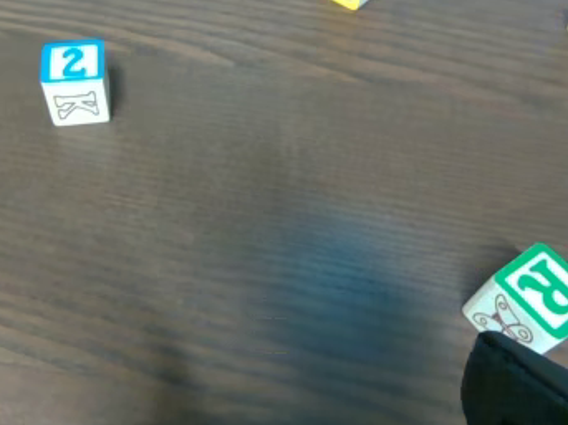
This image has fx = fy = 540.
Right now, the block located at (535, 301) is 5.9 inches from the gripper tips.
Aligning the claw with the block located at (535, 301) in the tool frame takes 4.5 inches to the right and 2.1 inches down.
